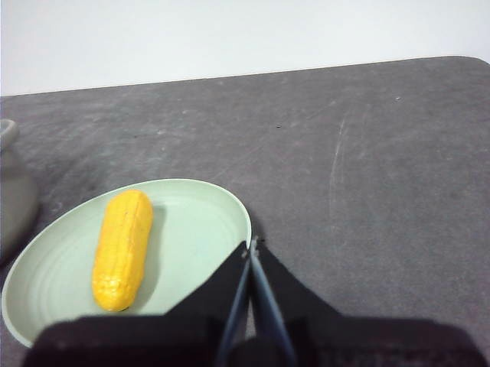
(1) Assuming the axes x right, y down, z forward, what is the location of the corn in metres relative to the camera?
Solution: (-0.098, 0.065, 0.254)
